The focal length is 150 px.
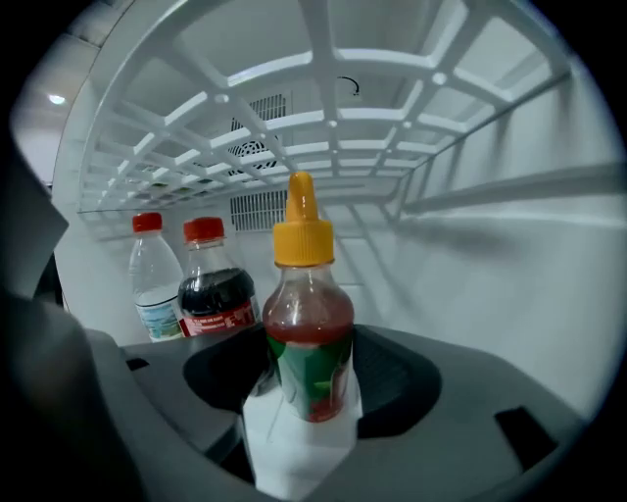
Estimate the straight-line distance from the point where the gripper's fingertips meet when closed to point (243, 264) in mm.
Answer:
145

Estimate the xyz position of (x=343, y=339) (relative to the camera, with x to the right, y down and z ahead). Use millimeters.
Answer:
(18, 48, 73)

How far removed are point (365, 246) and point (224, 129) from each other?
27.6cm

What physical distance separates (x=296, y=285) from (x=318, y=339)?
0.029 m

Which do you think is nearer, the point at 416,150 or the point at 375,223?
the point at 416,150

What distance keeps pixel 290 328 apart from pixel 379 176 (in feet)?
0.573

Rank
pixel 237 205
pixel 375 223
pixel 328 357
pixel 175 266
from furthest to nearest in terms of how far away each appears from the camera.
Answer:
pixel 237 205, pixel 375 223, pixel 175 266, pixel 328 357

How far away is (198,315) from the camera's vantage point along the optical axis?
83mm

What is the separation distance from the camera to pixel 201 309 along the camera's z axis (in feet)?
0.273

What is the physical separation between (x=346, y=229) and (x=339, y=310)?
0.122 meters

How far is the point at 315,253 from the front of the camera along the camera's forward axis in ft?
0.241

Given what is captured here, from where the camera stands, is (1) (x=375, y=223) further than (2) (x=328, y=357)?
Yes

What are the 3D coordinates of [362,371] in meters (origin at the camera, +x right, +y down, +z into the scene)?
(0.030, 0.068, 0.068)

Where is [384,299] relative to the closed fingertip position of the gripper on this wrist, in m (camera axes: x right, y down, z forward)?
(0.099, 0.007, 0.062)

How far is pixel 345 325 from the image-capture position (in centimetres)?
7.2

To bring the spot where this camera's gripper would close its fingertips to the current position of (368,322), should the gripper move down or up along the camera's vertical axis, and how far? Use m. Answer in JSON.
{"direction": "down", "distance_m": 0.043}

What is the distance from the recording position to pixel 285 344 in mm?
69

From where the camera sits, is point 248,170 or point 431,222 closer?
point 431,222

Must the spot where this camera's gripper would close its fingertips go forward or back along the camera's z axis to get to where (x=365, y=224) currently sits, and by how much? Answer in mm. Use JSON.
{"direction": "forward", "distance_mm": 64}

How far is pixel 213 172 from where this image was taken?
0.345ft

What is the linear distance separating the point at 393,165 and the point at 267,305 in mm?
155

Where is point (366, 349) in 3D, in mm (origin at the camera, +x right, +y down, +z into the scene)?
(29, 51, 66)

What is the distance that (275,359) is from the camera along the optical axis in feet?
0.253

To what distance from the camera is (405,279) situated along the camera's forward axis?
12.2 centimetres

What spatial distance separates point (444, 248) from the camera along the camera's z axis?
71 millimetres

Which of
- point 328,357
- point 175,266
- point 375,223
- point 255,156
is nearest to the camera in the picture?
point 328,357

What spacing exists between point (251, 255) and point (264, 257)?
21 millimetres
